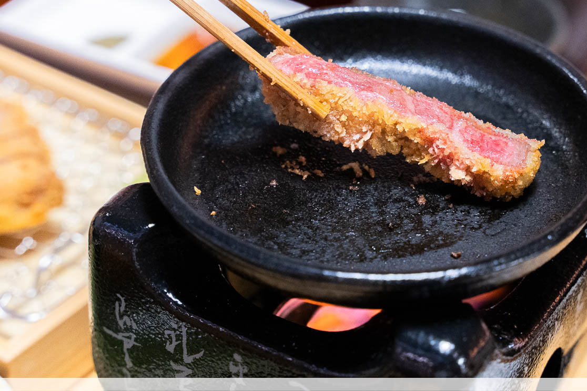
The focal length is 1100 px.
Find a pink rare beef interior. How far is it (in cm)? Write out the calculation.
Position in the image: (413, 107)
Endpoints: (276, 55), (527, 154)
Size in the image = √((527 - 276)² + (154 - 55)²) = 270 px
Real size ≈ 8.7 cm
Depth = focal length × real size / size in the image = 1100 × 8.7 / 270 = 35.4 cm
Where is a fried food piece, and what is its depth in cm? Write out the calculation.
Position in the image: (404, 125)
Endpoints: (264, 78), (534, 175)
Size in the image = √((534 - 264)² + (175 - 78)²) = 287 px
Real size ≈ 9.2 cm
Depth = focal length × real size / size in the image = 1100 × 9.2 / 287 = 35.3 cm
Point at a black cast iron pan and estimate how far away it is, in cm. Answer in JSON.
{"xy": [378, 209], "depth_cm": 35.2}
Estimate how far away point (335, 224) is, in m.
0.345
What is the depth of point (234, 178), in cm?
36.0
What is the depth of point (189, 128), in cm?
37.0
